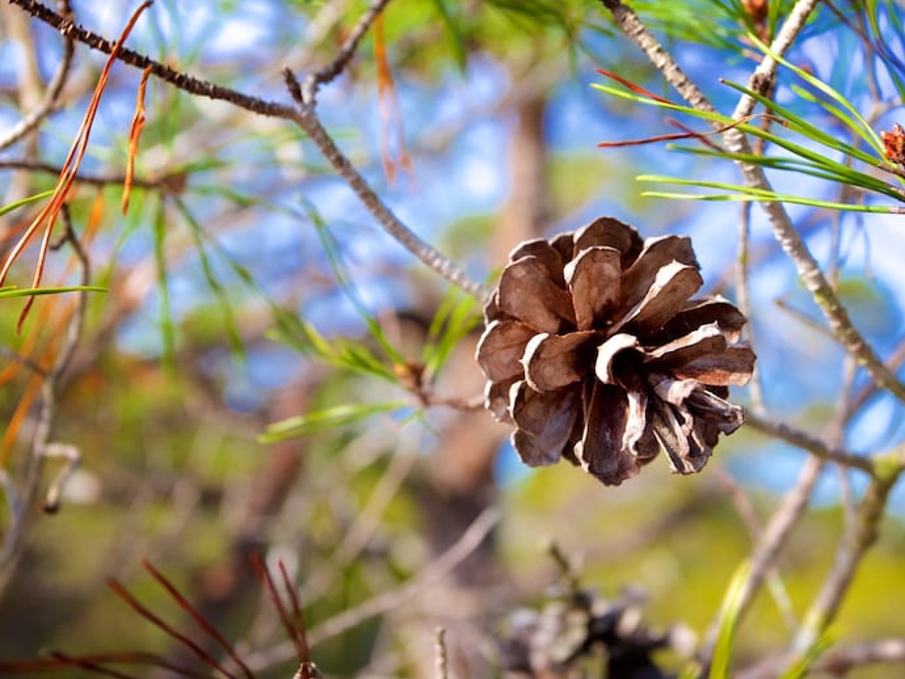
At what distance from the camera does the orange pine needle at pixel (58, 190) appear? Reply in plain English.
Along the camera's viewing axis, the orange pine needle at pixel (58, 190) is 171 millimeters out.
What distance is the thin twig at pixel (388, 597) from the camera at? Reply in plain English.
The thin twig at pixel (388, 597) appears at a camera distance of 320 millimeters.
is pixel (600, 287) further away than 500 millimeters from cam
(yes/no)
no
